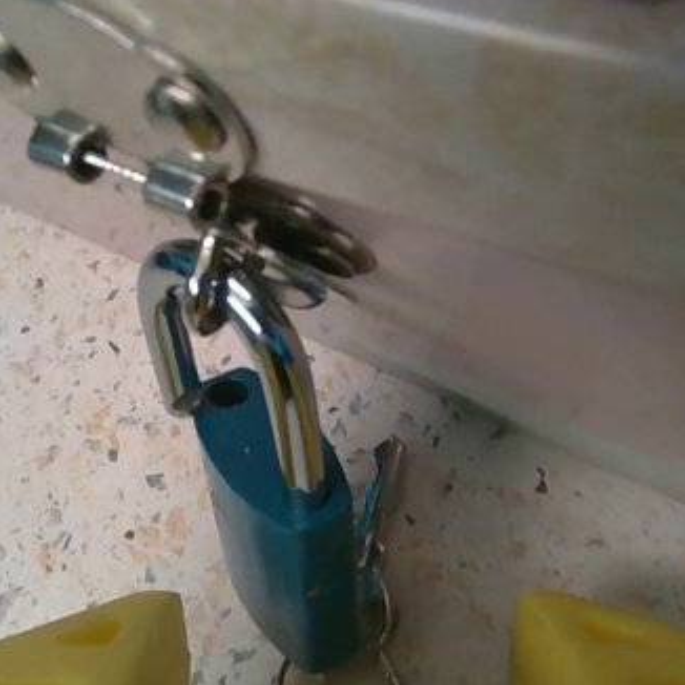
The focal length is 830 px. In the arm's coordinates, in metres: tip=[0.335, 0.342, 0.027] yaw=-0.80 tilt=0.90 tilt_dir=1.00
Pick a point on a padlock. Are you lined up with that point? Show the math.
Padlock: at (280, 530)
Going straight down, the gripper lands at: (347, 633)
Gap right in the picture ≈ -0.001 m
Gap up in the picture ≈ 0.008 m
Picture right, in the arm's axes = (cos(yaw), sin(yaw)) = (cos(-0.80), sin(-0.80)) = (0.697, -0.717)
Picture up, in the arm's axes = (-sin(yaw), cos(yaw)) = (0.717, 0.697)
Move = gap right × picture right + gap up × picture up = -0.001 × (0.697, -0.717) + 0.008 × (0.717, 0.697) = (0.005, 0.006) m
New position = tip + move = (0.335, 0.342) + (0.005, 0.006) = (0.340, 0.348) m
Length of the move = √(0.005² + 0.006²) = 0.008 m
Lined up (within 0.02 m)? 0.008 < 0.02, so yes
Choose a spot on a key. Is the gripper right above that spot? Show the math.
Key: at (377, 484)
Going straight down, the gripper lands at: (347, 633)
Gap right in the picture ≈ 0.001 m
Gap up in the picture ≈ 0.020 m
Picture right, in the arm's axes = (cos(yaw), sin(yaw)) = (cos(-0.80), sin(-0.80)) = (0.697, -0.717)
Picture up, in the arm's axes = (-sin(yaw), cos(yaw)) = (0.717, 0.697)
Move = gap right × picture right + gap up × picture up = 0.001 × (0.697, -0.717) + 0.020 × (0.717, 0.697) = (0.015, 0.013) m
New position = tip + move = (0.335, 0.342) + (0.015, 0.013) = (0.350, 0.355) m
Length of the move = √(0.015² + 0.013²) = 0.01985 m
Lined up (within 0.02 m)? 0.01985 < 0.02, so yes
